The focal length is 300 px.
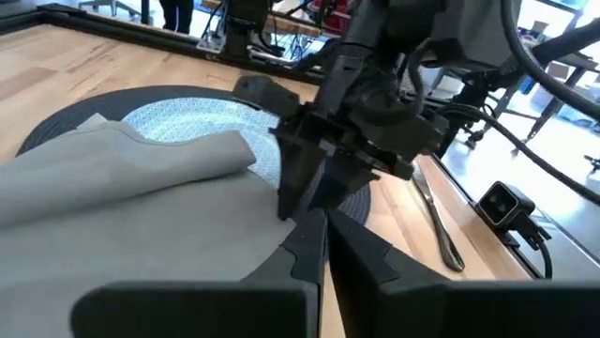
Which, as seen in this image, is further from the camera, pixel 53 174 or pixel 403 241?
pixel 403 241

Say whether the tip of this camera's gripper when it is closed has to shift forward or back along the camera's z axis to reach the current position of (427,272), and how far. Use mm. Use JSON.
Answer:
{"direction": "back", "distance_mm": 47}

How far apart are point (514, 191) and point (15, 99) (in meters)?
0.596

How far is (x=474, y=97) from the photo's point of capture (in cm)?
72.9

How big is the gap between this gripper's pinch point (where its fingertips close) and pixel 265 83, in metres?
0.142

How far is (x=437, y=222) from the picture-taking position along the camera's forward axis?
0.353 metres

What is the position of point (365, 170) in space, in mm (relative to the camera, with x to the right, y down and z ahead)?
(55, -1, 265)

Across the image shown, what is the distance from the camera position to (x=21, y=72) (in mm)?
401

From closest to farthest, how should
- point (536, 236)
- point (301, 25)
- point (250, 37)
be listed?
point (536, 236), point (250, 37), point (301, 25)

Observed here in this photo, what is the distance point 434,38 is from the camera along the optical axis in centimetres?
20.2

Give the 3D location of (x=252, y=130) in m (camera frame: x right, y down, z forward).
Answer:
(-0.065, -0.055, 0.400)

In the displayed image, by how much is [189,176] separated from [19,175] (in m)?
0.125

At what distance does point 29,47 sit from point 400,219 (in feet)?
1.988

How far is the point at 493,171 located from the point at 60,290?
100.86 inches

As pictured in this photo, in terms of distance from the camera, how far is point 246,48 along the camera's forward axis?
650 mm

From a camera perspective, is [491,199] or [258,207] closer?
[258,207]

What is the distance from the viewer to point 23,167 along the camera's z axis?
0.239 metres

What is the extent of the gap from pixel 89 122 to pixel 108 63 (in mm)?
274

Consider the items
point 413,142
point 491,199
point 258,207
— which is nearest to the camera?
point 413,142

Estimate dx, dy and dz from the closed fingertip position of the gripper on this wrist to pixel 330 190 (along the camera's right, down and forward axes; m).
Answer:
(0.015, -0.003, 0.159)

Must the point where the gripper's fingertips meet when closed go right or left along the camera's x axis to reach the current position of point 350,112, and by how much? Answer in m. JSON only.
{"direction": "right", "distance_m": 0.025}

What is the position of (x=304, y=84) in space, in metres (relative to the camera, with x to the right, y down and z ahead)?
(0.004, -0.190, 0.667)

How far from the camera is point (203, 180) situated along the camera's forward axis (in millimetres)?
287

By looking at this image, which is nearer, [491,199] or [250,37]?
[491,199]

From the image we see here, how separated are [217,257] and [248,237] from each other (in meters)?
0.033

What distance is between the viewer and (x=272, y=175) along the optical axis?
12.84 inches

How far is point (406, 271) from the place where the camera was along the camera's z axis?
0.063m
